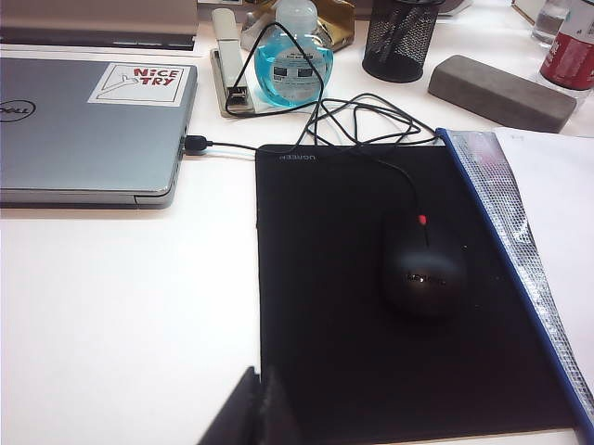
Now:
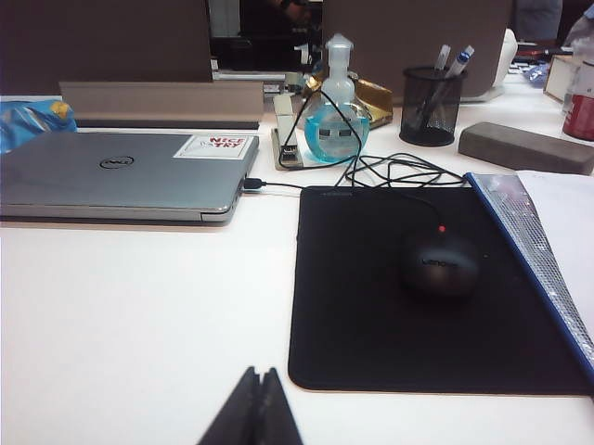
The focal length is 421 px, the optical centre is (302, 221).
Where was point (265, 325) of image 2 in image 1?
[230, 361]
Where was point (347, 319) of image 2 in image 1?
[324, 346]
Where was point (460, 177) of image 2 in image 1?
[433, 131]
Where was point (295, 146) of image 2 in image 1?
[245, 88]
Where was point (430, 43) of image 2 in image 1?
out of view
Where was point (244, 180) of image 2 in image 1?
[184, 138]
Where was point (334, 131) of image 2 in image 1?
[292, 70]
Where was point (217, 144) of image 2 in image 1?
[144, 79]
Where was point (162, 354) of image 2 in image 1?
[108, 415]
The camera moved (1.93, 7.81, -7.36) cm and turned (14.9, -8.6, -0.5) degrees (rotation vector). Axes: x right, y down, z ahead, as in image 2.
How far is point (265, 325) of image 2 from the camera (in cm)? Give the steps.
Same point in image 1: (230, 361)
Lens distortion: small
With the camera's turn undone = (230, 361) rotated by (-14.9, 8.6, 0.5) degrees = (287, 494)
Shift in y = 494 - 325 = 169 px
Pixels from centre = 494 - 221 = 273 px
Depth = (focal length · move down - pixels from centre · move ahead) / shift = (421 · 7.81 - 273 · (-7.36)) / 169 = (3288.01 - (-2009.28)) / 169 = 5297.29 / 169 = 31.3 cm
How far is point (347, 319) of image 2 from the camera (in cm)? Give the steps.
Same point in image 1: (324, 346)
Lens distortion: small
With the camera's turn undone = (324, 346) rotated by (-14.9, 8.6, 0.5) degrees = (394, 483)
Shift in y = 483 - 319 = 164 px
Pixels from centre = 483 - 221 = 262 px
Depth = (focal length · move down - pixels from centre · move ahead) / shift = (421 · 7.81 - 262 · (-7.36)) / 164 = (3288.01 - (-1928.32)) / 164 = 5216.33 / 164 = 31.8 cm
